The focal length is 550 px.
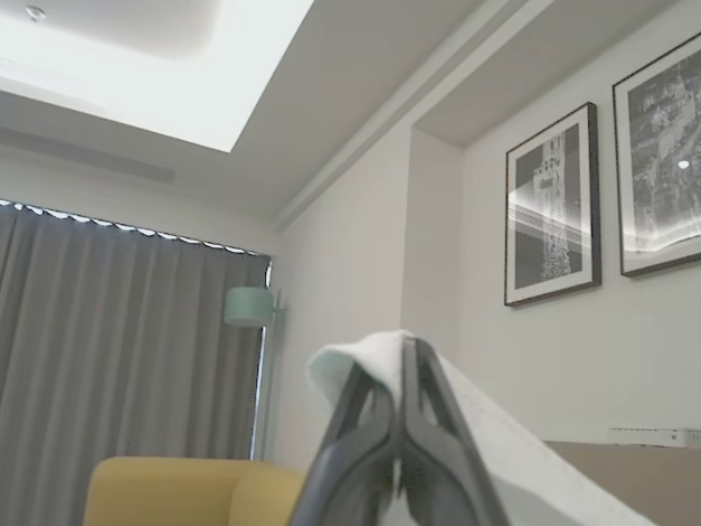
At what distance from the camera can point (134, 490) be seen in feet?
8.38

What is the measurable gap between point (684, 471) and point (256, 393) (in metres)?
3.08

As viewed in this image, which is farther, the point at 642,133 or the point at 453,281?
the point at 453,281

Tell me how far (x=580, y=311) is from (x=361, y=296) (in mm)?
1107

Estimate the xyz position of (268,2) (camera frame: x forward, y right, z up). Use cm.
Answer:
(230.7, -32.4, 104.2)

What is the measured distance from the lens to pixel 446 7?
1.98 m

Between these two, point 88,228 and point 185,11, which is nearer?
point 185,11

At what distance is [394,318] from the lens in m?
2.10

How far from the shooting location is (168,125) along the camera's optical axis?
3.01 m

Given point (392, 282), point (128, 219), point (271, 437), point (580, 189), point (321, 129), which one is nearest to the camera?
point (580, 189)

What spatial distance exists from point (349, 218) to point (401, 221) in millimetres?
592

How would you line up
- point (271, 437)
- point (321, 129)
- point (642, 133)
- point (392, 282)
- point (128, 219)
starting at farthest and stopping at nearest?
point (128, 219)
point (271, 437)
point (321, 129)
point (392, 282)
point (642, 133)

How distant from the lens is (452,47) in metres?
2.01

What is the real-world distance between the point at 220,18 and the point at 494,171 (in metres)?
1.33

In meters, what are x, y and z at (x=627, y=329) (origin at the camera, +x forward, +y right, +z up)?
(1.356, 0.717, -0.170)

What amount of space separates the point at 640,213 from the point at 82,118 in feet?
9.15

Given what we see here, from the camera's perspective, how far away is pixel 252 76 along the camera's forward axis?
2679 mm

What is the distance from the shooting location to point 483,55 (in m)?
1.86

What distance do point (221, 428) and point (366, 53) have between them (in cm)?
250.2

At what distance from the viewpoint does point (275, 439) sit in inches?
124.79

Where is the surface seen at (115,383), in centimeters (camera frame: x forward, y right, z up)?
(338.3, -143.4, -73.8)

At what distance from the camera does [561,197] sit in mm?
1748

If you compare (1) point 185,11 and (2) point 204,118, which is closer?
(1) point 185,11
